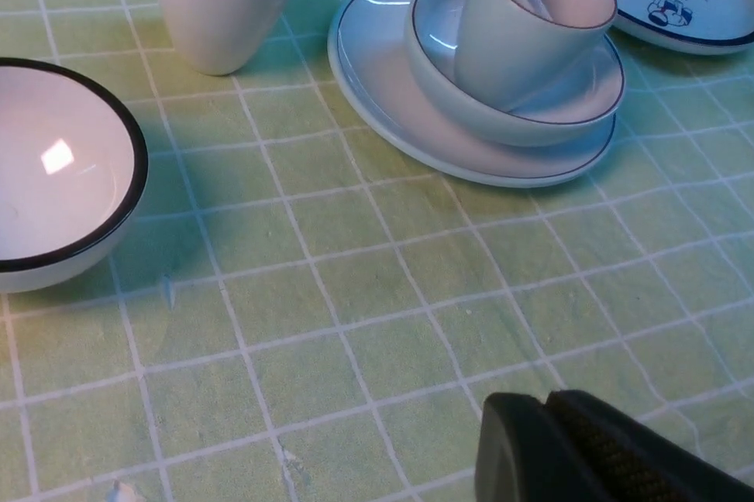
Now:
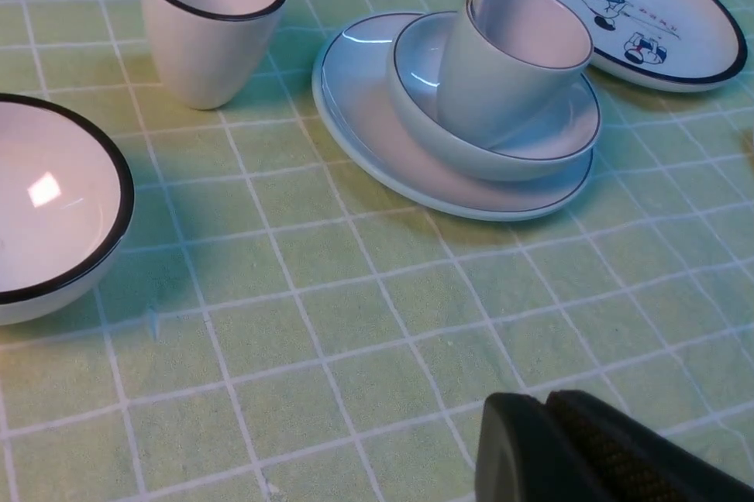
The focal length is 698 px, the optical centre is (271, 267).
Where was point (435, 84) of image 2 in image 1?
[454, 46]
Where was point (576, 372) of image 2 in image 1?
[596, 341]
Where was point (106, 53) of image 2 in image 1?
[117, 17]
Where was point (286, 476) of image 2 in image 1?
[302, 444]
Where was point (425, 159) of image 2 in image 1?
[443, 124]
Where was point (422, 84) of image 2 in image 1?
[441, 46]
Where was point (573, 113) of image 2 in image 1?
[595, 76]
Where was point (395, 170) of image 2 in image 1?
[412, 136]
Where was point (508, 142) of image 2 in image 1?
[529, 107]
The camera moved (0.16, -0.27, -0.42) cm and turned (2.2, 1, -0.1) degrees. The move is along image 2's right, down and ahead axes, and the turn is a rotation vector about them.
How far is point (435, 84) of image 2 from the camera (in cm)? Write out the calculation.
Same point in image 1: (454, 46)
Lens distortion: small
Without the rotation = (454, 46) rotated by (-2.2, -1, 0.1) degrees = (439, 76)
Parallax in y = 76 - 84 = -8 px, too small to triangulate
Depth by eye ≈ 43.5 cm
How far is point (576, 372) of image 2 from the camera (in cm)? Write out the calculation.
Same point in image 1: (596, 341)
Lens distortion: small
Without the rotation = (596, 341) rotated by (-2.2, -1, 0.1) degrees = (583, 368)
Parallax in x = 583 - 576 = 7 px, too small to triangulate
Depth by eye ≈ 36.4 cm
